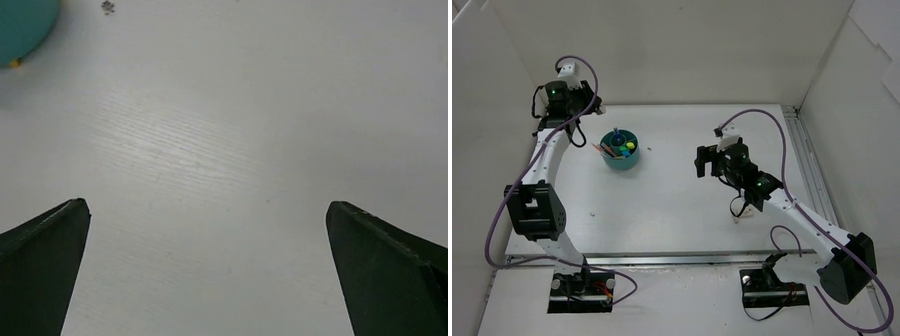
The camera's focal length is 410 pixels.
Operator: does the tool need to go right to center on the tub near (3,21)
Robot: no
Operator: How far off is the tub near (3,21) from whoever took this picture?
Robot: 0.360 m
